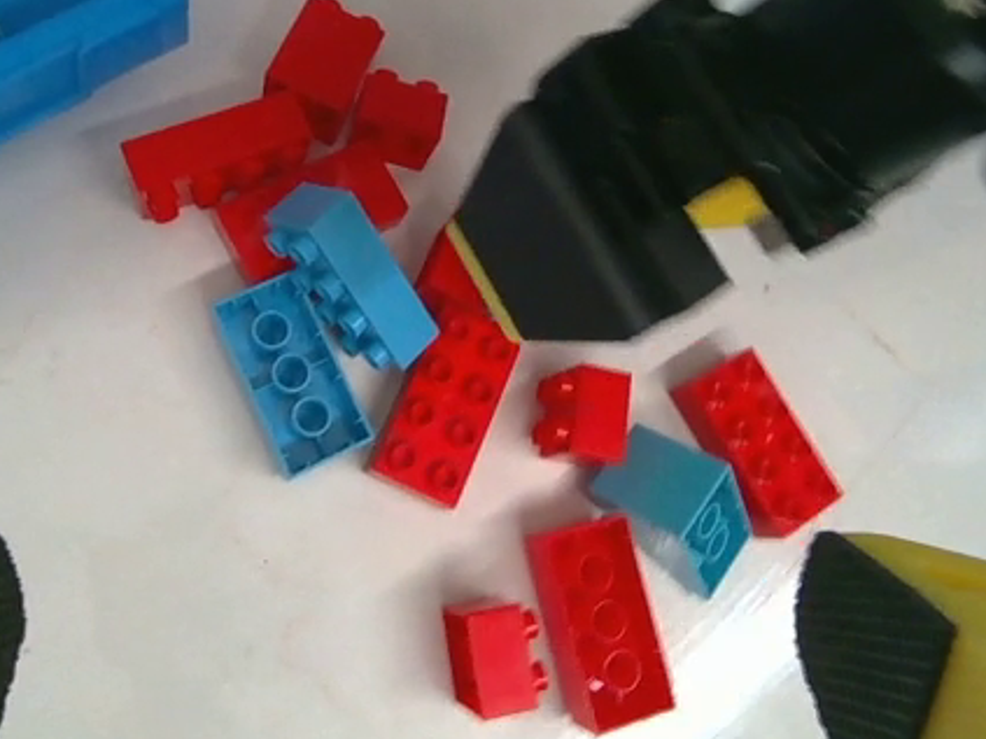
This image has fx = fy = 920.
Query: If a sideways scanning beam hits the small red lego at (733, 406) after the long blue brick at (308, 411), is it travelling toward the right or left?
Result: Right.
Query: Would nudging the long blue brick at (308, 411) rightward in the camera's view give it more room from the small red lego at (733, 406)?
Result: No.
